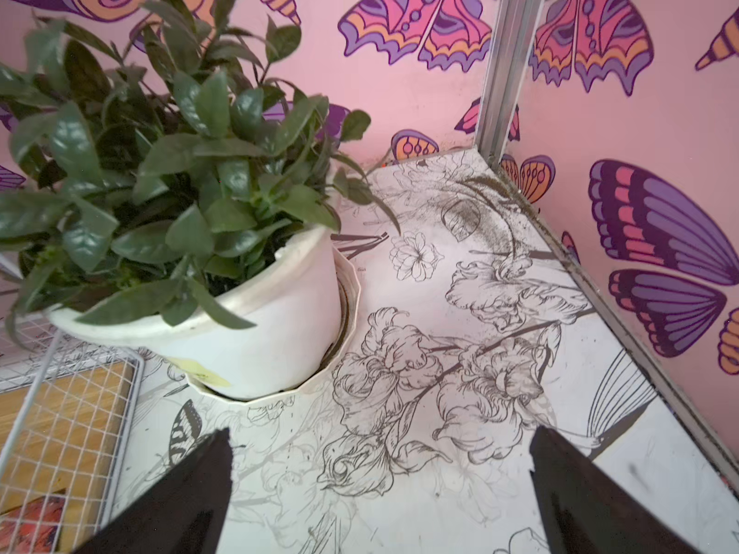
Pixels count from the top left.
Question: Can you tell how far the plant pot seen at 255,362 is from the camera? (Unit: millimetres) Answer in a sentence.
Answer: I'd say 197mm.

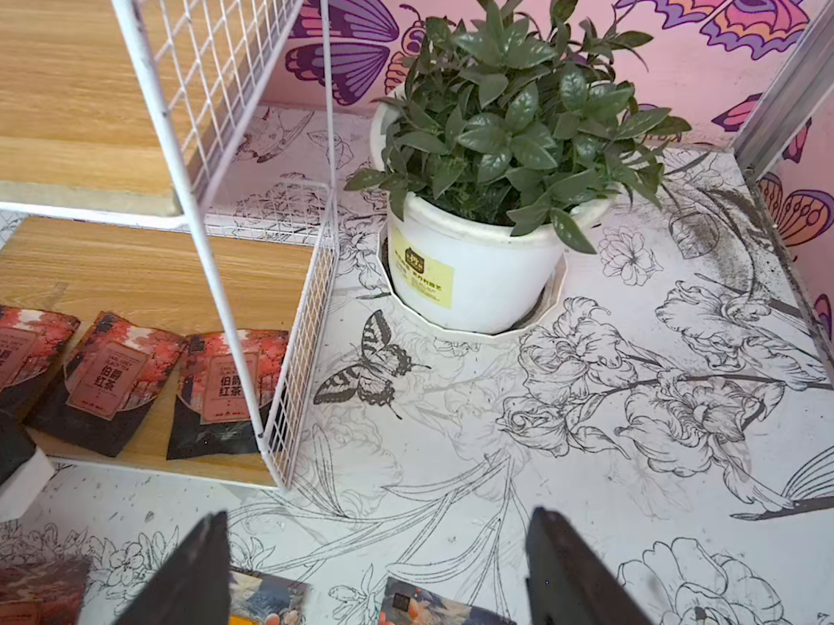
Question: Can you tell how far the yellow label seen at 423,274 is from the camera? (Unit: millimetres) Answer in a sentence.
Answer: I'd say 357mm.

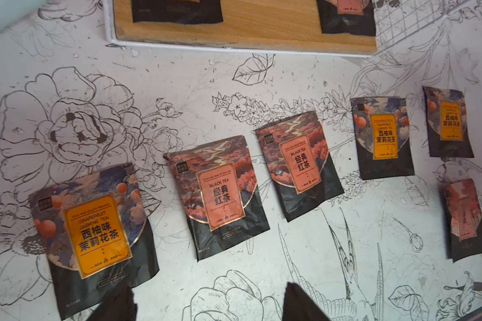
Question: Can you tell how far the curled reddish tea bag seen at 294,146 is from the camera? (Unit: millimetres) Answer in a sentence.
Answer: I'd say 247mm.

